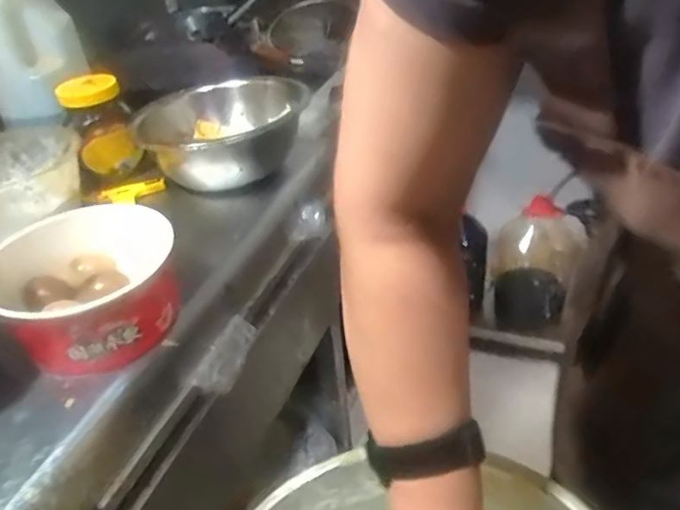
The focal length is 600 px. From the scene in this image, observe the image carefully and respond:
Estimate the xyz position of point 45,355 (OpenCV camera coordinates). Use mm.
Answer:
(-245, 83, 478)

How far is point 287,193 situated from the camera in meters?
0.706

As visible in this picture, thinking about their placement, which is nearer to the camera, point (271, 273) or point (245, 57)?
point (271, 273)

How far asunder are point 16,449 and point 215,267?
0.238m

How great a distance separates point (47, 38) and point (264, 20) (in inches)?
31.52

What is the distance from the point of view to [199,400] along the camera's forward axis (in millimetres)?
534

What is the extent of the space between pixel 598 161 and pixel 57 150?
0.671m

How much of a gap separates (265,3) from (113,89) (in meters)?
0.945

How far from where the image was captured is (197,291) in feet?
1.834

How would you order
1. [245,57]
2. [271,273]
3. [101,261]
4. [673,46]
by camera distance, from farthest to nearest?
[245,57], [271,273], [101,261], [673,46]

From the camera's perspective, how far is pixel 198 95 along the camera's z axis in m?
0.802

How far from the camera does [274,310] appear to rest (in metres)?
0.666

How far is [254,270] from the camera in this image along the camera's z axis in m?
0.630

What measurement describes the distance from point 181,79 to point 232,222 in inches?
28.06

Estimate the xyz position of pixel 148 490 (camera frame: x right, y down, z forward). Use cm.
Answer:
(-16.0, 19.6, 48.0)

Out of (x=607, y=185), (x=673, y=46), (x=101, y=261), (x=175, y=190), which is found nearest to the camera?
(x=673, y=46)

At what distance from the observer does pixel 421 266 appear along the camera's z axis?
33.8cm

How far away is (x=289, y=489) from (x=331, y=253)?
0.378 metres

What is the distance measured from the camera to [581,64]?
242 mm

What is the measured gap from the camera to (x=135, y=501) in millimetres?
468

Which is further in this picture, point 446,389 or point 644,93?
point 446,389

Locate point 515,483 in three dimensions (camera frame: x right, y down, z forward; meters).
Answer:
(0.137, 0.180, 0.469)
